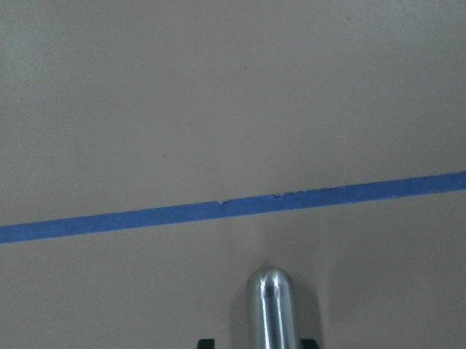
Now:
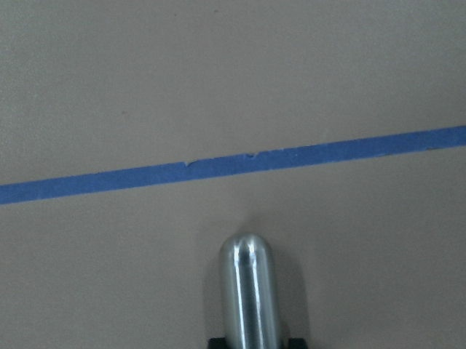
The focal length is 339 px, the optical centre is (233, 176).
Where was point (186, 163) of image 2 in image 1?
[219, 202]
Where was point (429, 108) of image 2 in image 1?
[436, 156]
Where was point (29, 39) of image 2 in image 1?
[80, 90]
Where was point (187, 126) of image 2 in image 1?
[221, 169]
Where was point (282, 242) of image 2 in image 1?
[305, 274]
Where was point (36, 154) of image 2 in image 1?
[86, 192]
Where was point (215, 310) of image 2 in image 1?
[246, 335]
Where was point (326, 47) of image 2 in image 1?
[343, 100]
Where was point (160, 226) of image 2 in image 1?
[196, 258]
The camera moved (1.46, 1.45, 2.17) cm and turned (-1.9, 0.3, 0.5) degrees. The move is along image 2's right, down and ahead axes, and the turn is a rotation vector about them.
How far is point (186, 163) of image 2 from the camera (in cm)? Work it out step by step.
Match in image 1: (219, 202)
Lens distortion: small
Corrected for the turn = (219, 202) rotated by (1.9, -0.3, -0.5) degrees = (217, 191)
Shift in x = 217 - 186 = 31 px
Pixels from centre = 217 - 233 = -16 px
Depth = (focal length * move right - pixels from centre * move ahead) / shift = (339 * 1.46 - (-16) * 2.17) / 31 = (494.94 - (-34.72)) / 31 = 529.66 / 31 = 17.1 cm
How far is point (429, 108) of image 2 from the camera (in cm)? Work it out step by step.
Match in image 1: (436, 156)
Lens distortion: small
Corrected for the turn = (436, 156) rotated by (1.9, -0.3, -0.5) degrees = (434, 143)
Shift in y = 143 - 108 = 35 px
Pixels from centre = 143 - 176 = -33 px
Depth = (focal length * move down - pixels from centre * move ahead) / shift = (339 * 1.45 - (-33) * 2.17) / 35 = (491.55 - (-71.61)) / 35 = 563.16 / 35 = 16.1 cm
